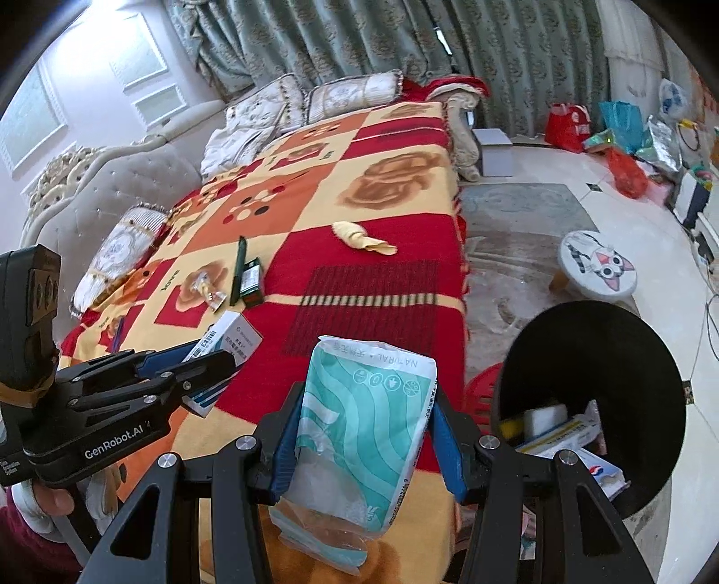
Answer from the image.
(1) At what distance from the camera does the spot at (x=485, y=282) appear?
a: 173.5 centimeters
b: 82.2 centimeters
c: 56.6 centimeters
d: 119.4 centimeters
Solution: b
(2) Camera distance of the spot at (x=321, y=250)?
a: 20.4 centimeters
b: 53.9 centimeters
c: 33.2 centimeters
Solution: c
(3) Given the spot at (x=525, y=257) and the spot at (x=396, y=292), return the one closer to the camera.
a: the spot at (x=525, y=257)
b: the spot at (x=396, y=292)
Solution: b
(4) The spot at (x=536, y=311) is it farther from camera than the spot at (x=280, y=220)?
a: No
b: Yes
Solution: b
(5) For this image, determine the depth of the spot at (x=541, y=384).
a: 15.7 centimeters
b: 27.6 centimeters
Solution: b
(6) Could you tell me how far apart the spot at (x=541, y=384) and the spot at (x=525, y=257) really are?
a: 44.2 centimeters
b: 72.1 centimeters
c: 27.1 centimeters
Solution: b
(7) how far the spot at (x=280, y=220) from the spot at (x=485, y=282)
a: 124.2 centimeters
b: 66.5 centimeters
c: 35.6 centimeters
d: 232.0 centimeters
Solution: b
